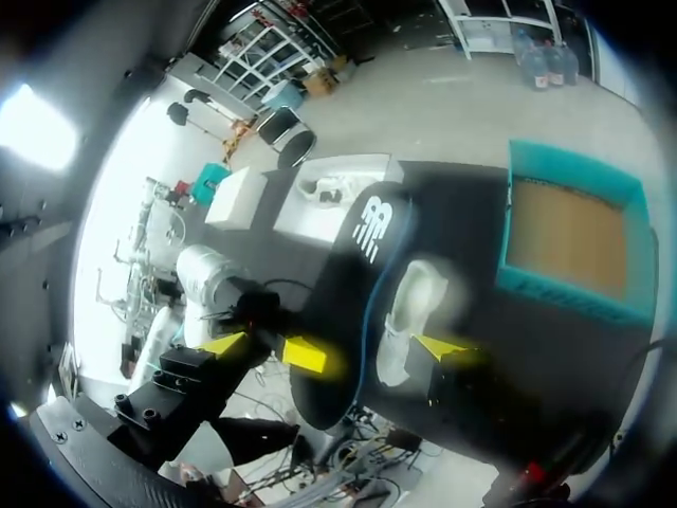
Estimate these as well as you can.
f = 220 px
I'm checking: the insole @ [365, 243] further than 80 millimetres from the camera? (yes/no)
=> Yes
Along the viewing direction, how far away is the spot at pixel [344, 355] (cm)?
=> 17.6 centimetres
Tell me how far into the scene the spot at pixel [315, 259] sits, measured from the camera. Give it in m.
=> 0.744 metres
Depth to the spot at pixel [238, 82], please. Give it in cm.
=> 302.9 centimetres
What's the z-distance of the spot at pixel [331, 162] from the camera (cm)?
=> 72.6 centimetres
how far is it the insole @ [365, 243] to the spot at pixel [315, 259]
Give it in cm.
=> 56.4 centimetres
